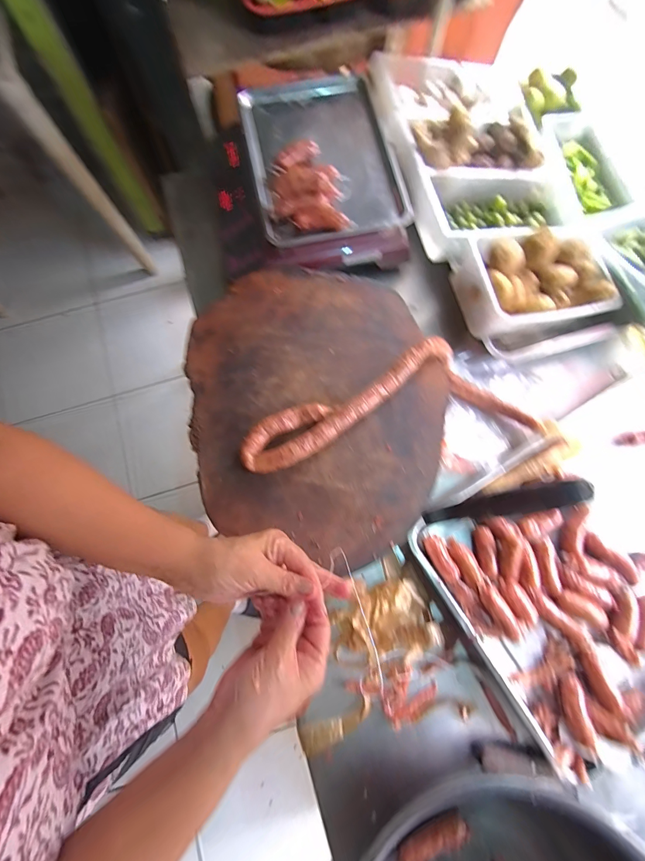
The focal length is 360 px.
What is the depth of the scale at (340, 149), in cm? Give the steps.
Edge pixels: (317, 77), (317, 269)
True span ~ 33.8 cm
Apparent span = 269 - 77 = 192 px
Distance = focal length * true span / apparent span = 360 * 33.8 / 192 = 63.4 cm
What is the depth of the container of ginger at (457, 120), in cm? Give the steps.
Edge pixels: (373, 57), (544, 163)
True span ~ 36.1 cm
Apparent span = sqrt((544 - 373)**2 + (163 - 57)**2) = 201 px
Distance = focal length * true span / apparent span = 360 * 36.1 / 201 = 64.7 cm
